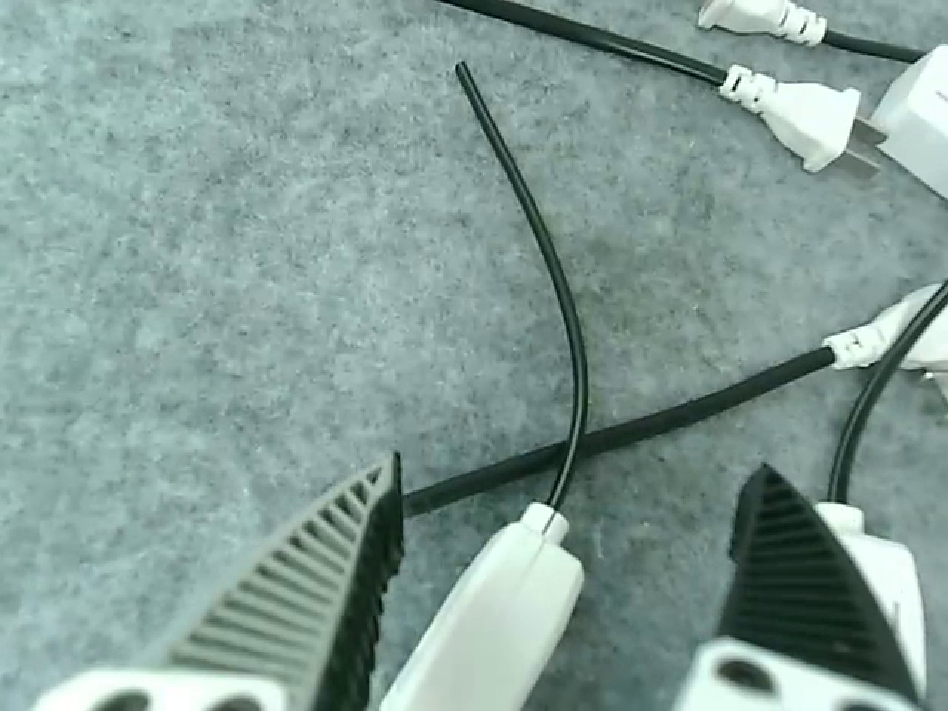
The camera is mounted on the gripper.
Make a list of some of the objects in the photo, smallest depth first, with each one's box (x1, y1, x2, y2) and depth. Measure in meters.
1. white plastic adapter: [381, 504, 584, 711], 0.130 m
2. black cable: [403, 347, 835, 517], 0.157 m
3. white plastic adapter: [815, 502, 927, 698], 0.158 m
4. black cable: [828, 281, 948, 504], 0.177 m
5. white plastic adapter: [824, 284, 948, 398], 0.182 m
6. white plastic adapter: [872, 44, 948, 200], 0.195 m
7. white plastic adapter: [720, 65, 861, 173], 0.195 m
8. black cable: [822, 30, 927, 64], 0.214 m

